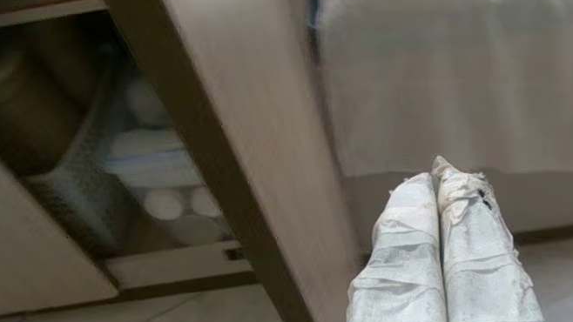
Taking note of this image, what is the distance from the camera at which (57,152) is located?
956 mm

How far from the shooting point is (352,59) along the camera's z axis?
2.198 feet

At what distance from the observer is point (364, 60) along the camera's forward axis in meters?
0.668

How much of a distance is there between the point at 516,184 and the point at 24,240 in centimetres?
73.8

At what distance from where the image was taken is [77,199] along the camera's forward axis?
0.962 metres

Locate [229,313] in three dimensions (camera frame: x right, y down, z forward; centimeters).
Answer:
(-9.8, 26.6, 99.0)

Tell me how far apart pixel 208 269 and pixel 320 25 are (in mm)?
501

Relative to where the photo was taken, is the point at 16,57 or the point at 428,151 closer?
the point at 428,151

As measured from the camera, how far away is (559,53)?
63.5cm

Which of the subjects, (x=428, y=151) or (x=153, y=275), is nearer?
(x=428, y=151)

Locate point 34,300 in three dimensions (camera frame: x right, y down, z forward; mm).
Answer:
(-424, 241, 1027)

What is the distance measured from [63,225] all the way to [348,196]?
0.425m

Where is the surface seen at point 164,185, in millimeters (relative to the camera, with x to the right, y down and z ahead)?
(-181, 40, 902)

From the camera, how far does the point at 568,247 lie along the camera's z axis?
35.02 inches

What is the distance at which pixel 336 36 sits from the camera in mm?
653

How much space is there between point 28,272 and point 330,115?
1.890 ft

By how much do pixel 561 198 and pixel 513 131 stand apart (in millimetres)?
193

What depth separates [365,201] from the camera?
0.825m

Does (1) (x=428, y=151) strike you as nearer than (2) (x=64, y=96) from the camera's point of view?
Yes

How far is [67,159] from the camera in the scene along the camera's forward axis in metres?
0.934

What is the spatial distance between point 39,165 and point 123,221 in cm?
17.8
